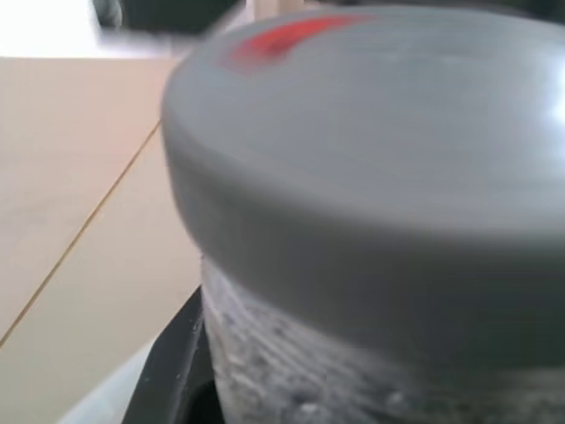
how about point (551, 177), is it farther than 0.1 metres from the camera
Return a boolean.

False

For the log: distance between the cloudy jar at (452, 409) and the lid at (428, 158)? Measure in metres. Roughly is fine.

0.03 metres.

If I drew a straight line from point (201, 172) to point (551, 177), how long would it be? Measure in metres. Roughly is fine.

0.04 metres.

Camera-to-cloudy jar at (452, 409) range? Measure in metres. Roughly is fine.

0.05 metres.

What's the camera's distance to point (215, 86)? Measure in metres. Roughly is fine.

0.07 metres.

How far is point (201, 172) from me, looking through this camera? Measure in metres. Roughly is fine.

0.06 metres.

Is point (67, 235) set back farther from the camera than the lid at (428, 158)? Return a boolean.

True

